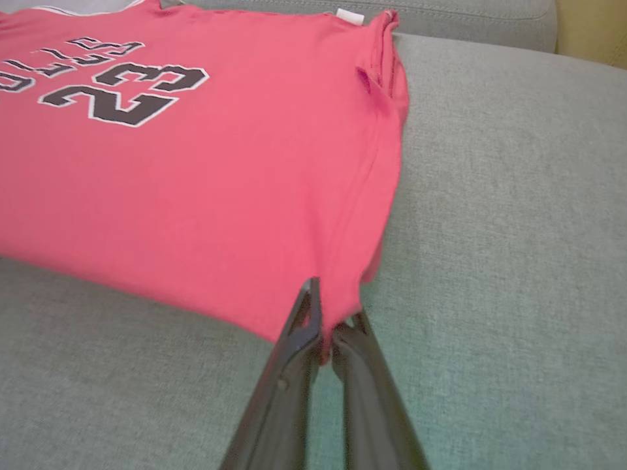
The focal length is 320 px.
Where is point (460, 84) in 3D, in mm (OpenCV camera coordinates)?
(112, -115, 250)

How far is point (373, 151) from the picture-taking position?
17.7cm

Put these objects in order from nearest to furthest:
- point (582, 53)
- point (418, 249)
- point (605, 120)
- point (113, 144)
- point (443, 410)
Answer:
point (443, 410) < point (418, 249) < point (113, 144) < point (605, 120) < point (582, 53)

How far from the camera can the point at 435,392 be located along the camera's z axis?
136 mm

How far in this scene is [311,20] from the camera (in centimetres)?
29.6

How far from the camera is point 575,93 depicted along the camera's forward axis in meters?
0.252

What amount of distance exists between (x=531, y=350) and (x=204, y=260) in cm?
15.9

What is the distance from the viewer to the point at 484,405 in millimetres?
133

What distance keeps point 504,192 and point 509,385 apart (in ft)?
0.362

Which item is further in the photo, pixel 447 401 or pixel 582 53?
pixel 582 53

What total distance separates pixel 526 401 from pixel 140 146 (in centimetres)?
23.8

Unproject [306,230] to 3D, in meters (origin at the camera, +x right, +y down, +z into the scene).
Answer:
(-0.003, -0.002, 0.155)

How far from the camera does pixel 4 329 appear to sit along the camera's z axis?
6.09 inches

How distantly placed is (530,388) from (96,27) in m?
0.417

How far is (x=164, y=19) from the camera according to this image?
1.007ft

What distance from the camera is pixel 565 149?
0.212 metres

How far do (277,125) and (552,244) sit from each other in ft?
0.569

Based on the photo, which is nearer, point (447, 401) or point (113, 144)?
point (447, 401)

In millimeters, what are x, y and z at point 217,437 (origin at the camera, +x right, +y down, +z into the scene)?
(-41, 86, 131)

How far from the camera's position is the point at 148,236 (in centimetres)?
15.7

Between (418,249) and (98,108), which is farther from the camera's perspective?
(98,108)

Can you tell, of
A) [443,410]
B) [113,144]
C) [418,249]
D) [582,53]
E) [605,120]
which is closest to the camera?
[443,410]

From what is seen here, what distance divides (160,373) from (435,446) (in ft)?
0.408
